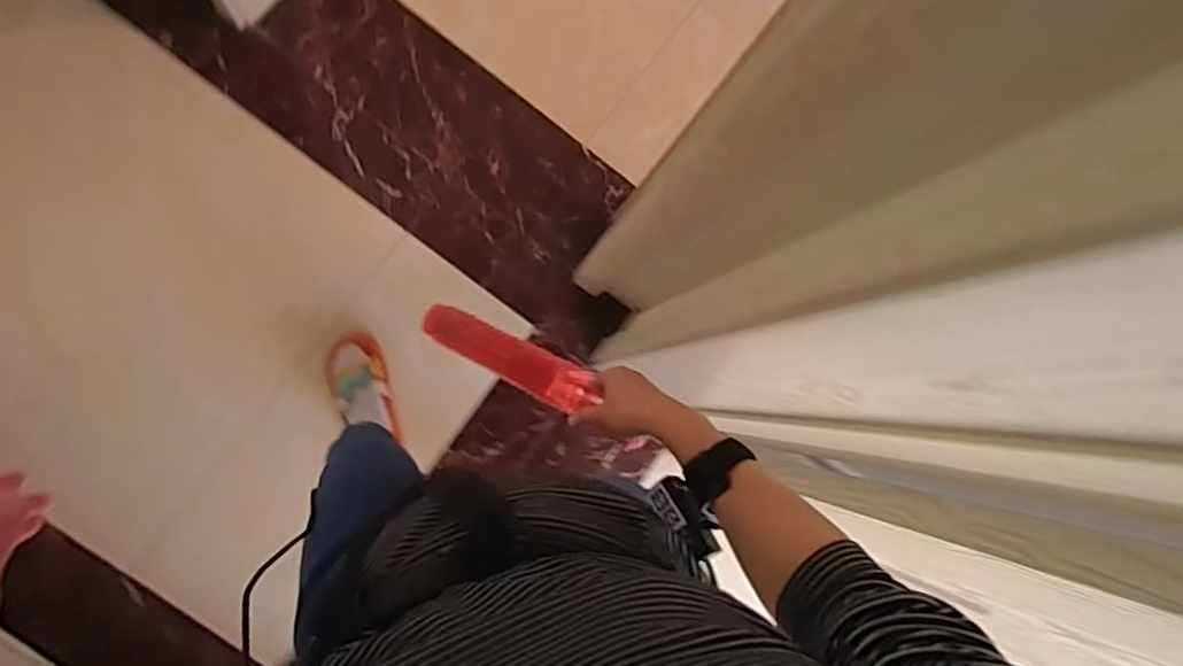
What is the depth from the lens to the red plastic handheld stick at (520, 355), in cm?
76.8
